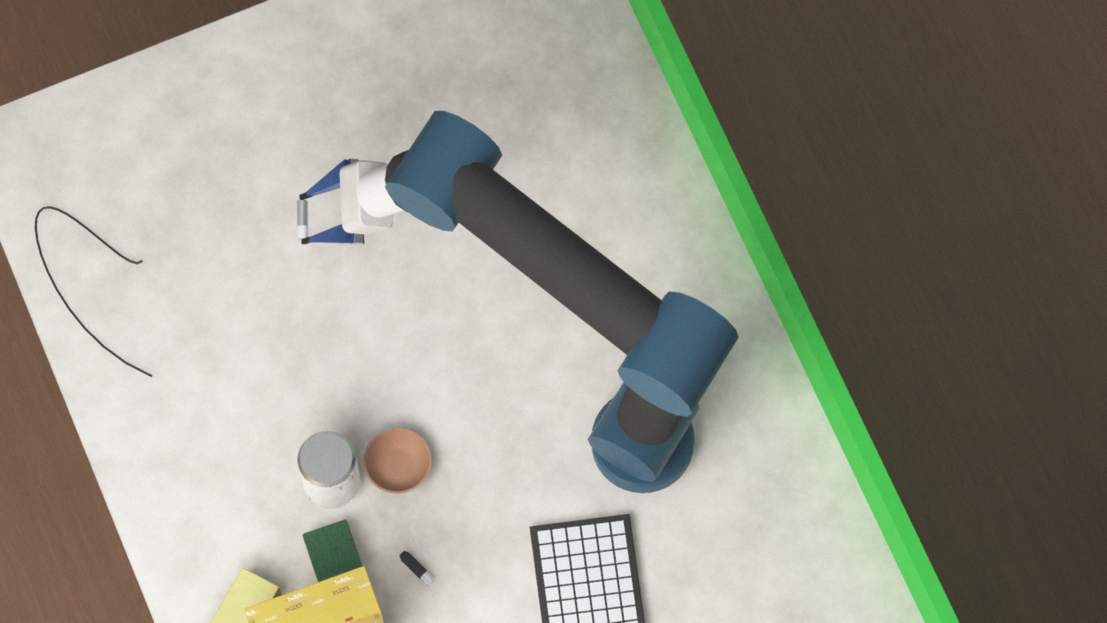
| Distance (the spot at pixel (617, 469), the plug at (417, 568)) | 0.29 meters |
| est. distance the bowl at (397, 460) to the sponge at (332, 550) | 0.15 meters |
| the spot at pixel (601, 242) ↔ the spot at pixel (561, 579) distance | 0.47 meters |
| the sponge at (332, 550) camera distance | 4.49 meters |
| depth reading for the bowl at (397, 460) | 4.56 meters |
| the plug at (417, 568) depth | 4.51 meters |
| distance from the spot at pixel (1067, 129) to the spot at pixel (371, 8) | 1.25 meters |
